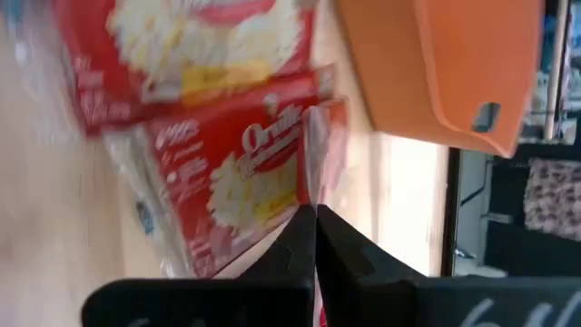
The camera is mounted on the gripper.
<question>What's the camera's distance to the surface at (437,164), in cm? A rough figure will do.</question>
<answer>approx. 47 centimeters</answer>
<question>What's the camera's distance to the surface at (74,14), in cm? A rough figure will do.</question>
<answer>approx. 12 centimeters</answer>
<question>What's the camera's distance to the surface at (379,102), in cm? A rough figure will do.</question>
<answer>approx. 28 centimeters</answer>
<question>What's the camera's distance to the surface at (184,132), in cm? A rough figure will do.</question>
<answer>approx. 14 centimeters</answer>
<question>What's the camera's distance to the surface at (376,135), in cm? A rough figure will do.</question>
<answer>approx. 32 centimeters</answer>
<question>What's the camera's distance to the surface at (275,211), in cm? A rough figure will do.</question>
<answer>approx. 19 centimeters</answer>
